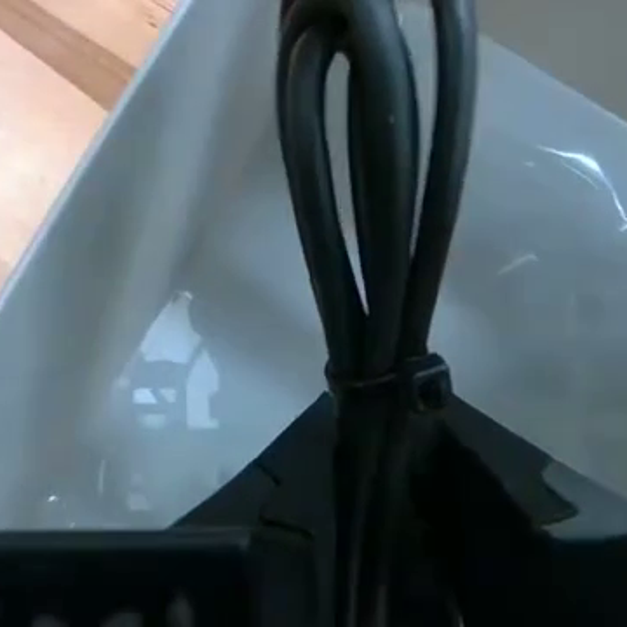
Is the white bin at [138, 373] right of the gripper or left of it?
left
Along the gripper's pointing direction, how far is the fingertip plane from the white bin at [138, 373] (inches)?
about 0.8 inches
